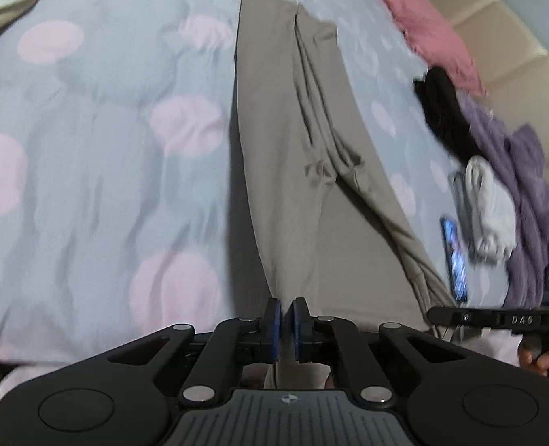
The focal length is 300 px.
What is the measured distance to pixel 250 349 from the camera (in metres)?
0.095

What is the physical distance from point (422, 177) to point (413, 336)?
0.477 meters

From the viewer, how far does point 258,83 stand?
0.994 feet

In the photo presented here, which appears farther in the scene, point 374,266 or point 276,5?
point 276,5

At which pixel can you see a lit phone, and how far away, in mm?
[456, 263], 454 mm

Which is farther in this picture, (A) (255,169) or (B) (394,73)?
(B) (394,73)

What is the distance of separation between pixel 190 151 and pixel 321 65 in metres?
0.255

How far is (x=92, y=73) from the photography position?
0.210 m

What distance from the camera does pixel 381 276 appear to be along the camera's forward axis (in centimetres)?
31.0

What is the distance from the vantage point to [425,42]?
0.872 meters

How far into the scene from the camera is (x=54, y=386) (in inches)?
1.95

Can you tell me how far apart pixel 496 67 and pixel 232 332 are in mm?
1546

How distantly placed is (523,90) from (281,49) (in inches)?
47.82

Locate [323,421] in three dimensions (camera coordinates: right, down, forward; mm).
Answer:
(9, 39, 50)

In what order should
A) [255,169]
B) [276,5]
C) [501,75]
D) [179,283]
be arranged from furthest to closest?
[501,75]
[276,5]
[255,169]
[179,283]

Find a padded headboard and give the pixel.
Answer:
(529, 64)

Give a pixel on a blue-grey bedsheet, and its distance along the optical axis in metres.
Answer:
(105, 134), 0.206 metres

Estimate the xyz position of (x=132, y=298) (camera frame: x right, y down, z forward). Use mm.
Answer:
(-96, 50, 183)

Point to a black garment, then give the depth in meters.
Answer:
[444, 113], 0.582 meters

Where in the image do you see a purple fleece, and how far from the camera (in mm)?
[529, 174], 726 mm

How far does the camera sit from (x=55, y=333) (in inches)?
5.73

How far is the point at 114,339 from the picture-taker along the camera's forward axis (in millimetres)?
168
